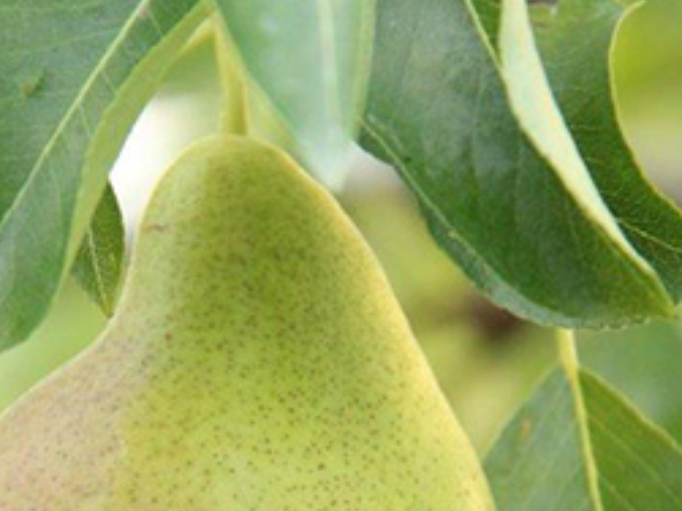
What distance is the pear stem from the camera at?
About 20.6 in
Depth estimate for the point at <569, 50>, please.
About 18.6 in
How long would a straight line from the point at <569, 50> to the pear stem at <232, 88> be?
About 2.6 in
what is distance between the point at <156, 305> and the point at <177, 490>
About 1.7 in
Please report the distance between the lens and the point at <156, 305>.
About 19.3 in
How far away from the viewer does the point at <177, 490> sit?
About 17.9 in
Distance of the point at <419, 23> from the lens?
About 18.4 in
